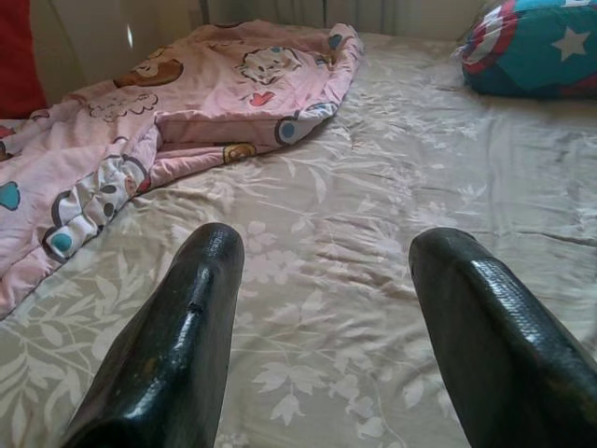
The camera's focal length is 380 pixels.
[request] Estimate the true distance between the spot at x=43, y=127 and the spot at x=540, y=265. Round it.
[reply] 97 centimetres
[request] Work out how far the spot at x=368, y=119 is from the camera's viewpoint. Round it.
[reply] 86 centimetres
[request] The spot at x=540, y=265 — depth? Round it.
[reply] 53 centimetres
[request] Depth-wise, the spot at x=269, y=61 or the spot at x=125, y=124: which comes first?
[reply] The spot at x=125, y=124
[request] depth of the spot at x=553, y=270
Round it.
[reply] 52 centimetres
